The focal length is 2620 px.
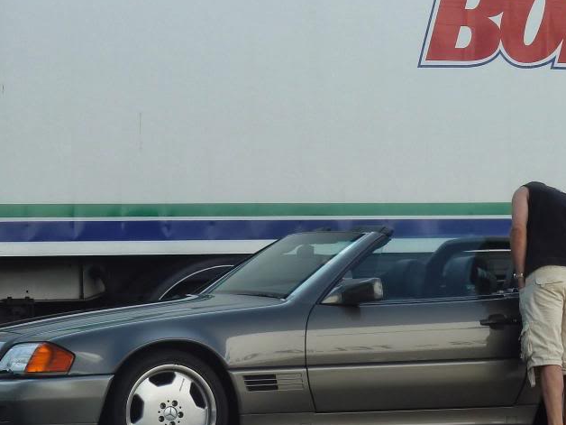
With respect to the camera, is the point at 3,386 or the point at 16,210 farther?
the point at 16,210

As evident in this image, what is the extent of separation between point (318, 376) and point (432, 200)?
219 inches

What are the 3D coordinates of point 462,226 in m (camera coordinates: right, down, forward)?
(1.29, 0.10, 18.88)

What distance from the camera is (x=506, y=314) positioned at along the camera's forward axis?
14.1m

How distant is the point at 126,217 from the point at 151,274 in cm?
57

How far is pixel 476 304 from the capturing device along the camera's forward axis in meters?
14.0

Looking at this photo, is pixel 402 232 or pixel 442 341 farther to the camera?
pixel 402 232

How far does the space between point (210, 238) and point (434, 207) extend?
1.68 meters

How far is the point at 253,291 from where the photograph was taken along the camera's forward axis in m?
14.4

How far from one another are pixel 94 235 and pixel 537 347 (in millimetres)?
5096

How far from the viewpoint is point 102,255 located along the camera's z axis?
59.8ft

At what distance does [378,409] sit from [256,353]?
2.43 ft

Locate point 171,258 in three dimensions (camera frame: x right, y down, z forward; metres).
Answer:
(-0.79, 0.32, 18.49)

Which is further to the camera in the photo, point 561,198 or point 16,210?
point 16,210

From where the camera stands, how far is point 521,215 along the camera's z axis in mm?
14090

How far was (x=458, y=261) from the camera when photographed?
1436cm

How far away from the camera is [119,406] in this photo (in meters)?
13.0

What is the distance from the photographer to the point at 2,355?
43.4 ft

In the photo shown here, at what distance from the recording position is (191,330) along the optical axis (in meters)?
13.2

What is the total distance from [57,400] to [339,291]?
5.72 feet

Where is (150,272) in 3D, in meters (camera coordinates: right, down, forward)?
(-0.93, 0.43, 18.53)
